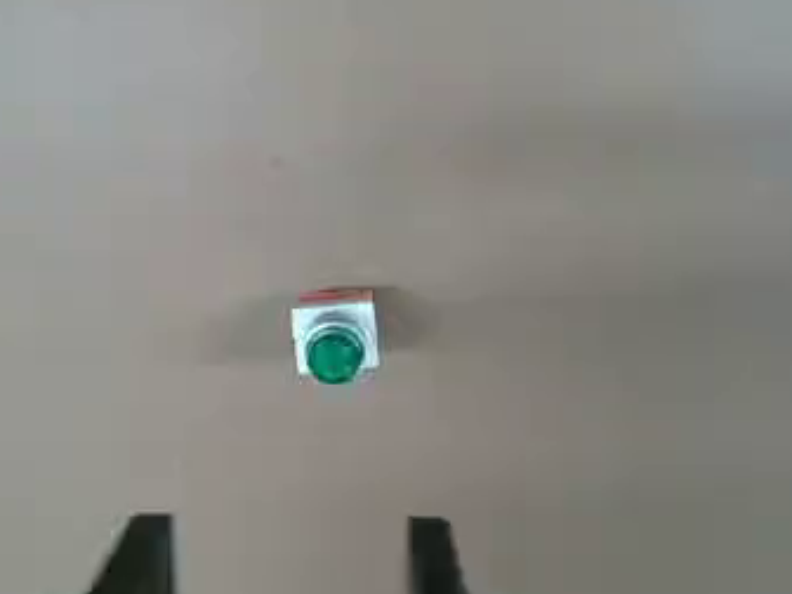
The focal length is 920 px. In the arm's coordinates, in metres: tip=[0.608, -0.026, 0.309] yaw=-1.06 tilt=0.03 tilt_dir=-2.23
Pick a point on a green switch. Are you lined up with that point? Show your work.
Green switch: at (338, 340)
Spot straight below the gripper: (328, 276)
Error right in the image ≈ 0.005 m
Error up in the image ≈ -0.017 m
Image right, in the arm's axes = (cos(yaw), sin(yaw)) = (cos(-1.06), sin(-1.06)) = (0.489, -0.872)
Image up, in the arm's axes = (-sin(yaw), cos(yaw)) = (0.872, 0.489)
Move = error right × image right + error up × image up = 0.005 × (0.489, -0.872) + (-0.017) × (0.872, 0.489) = (-0.012, -0.013) m
New position = tip + move = (0.608, -0.026) + (-0.012, -0.013) = (0.596, -0.039) m
Distance to move = √((-0.012)² + (-0.013)²) = 0.018 m
Lined up (within 0.02 m)? 0.018 < 0.02, so yes
